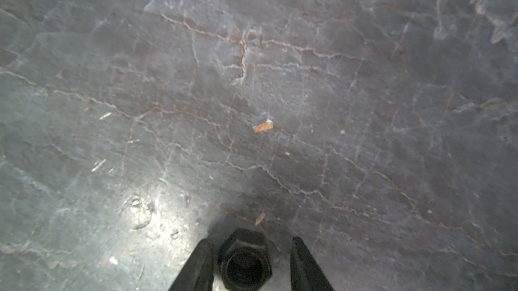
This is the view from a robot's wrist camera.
the black hex nut seen at (245, 261) depth from viewpoint ... 4 in
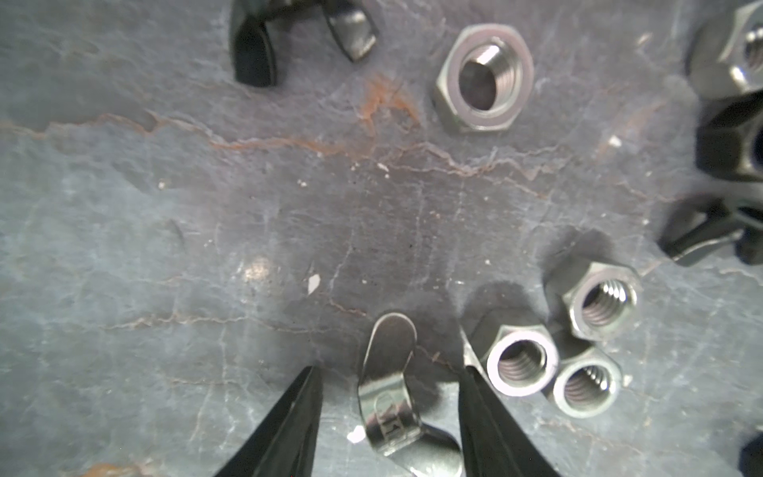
the silver wing nut seen at (392, 392) depth from viewpoint ... 4 in
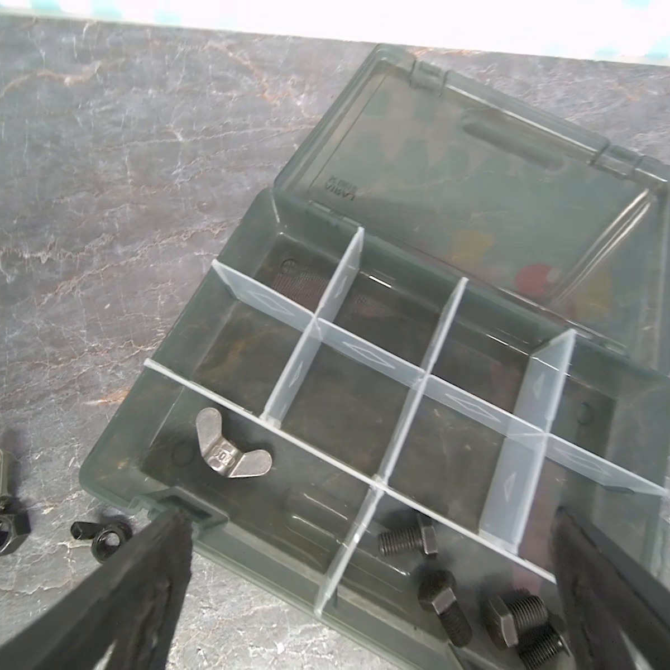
the organizer box seen at (651, 430) depth from viewpoint ... 9 in
